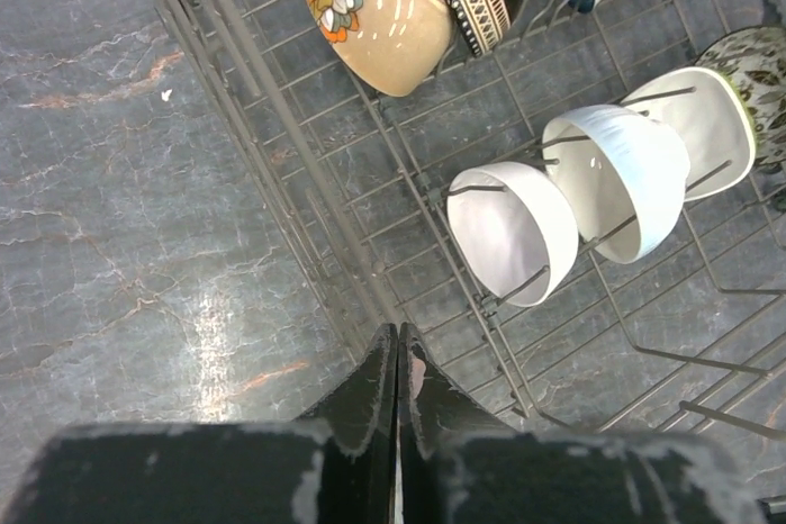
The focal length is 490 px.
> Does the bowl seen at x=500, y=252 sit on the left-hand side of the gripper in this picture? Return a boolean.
false
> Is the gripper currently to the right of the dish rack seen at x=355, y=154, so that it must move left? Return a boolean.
true
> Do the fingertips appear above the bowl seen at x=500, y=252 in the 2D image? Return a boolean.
false
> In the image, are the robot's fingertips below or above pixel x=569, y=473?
above
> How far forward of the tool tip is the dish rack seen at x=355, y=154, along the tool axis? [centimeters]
25.9 centimeters
